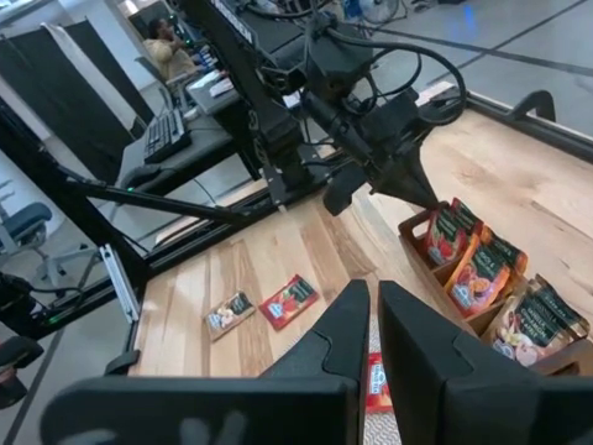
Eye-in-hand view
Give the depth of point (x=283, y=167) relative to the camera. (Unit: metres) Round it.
Around 0.77 metres.
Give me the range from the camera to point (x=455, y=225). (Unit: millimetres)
447 millimetres, roughly.
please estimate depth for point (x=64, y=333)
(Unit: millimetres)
2541 millimetres from the camera.
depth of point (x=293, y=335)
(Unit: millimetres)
518 millimetres, roughly.
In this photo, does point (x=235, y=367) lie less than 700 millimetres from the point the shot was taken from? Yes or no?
Yes
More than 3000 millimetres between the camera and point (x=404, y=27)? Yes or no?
Yes
